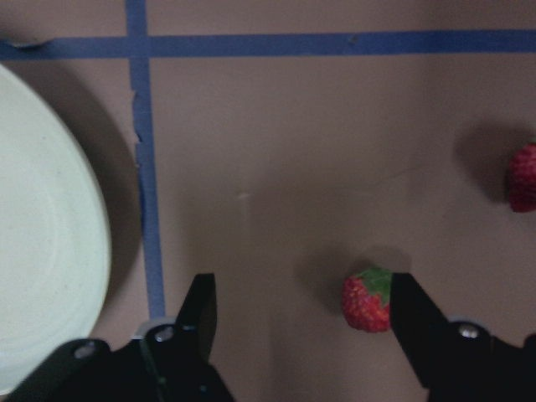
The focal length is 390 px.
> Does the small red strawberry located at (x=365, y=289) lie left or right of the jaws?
right
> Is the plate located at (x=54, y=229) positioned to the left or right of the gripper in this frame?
left
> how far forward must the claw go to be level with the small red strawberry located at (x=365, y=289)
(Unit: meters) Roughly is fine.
0.03 m
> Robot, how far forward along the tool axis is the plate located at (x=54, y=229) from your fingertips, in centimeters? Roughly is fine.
5 cm
